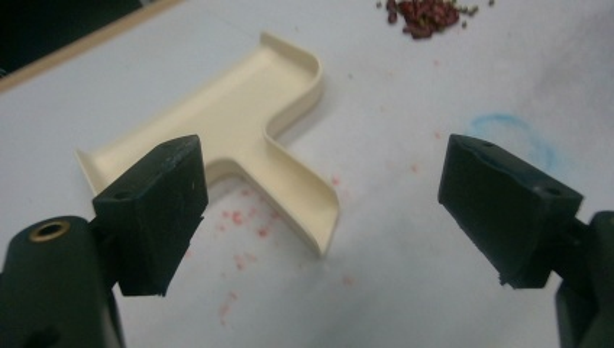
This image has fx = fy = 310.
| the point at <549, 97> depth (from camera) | 191 mm |
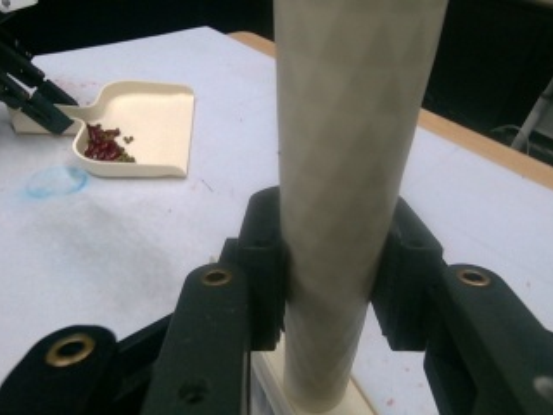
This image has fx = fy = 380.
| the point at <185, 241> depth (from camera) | 305 mm |
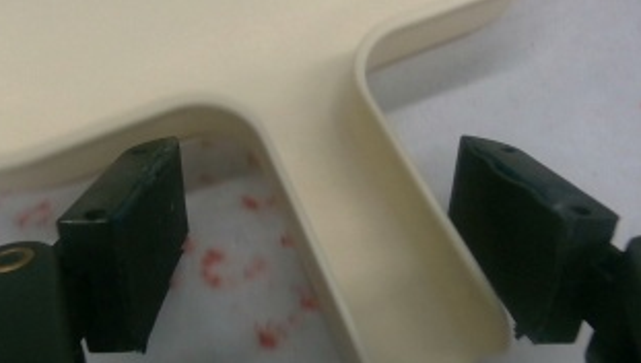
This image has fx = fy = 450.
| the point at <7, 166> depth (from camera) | 80 mm |
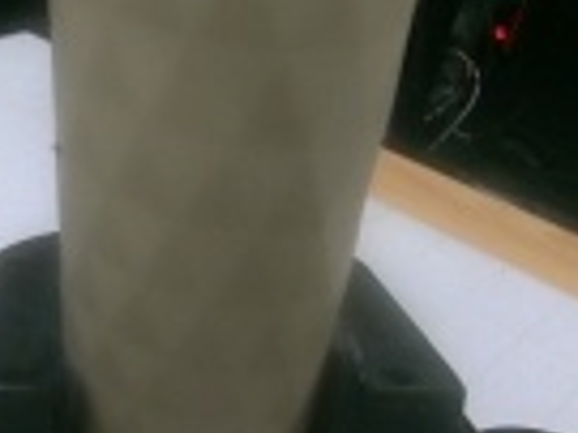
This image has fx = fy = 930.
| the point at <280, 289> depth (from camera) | 74 mm |
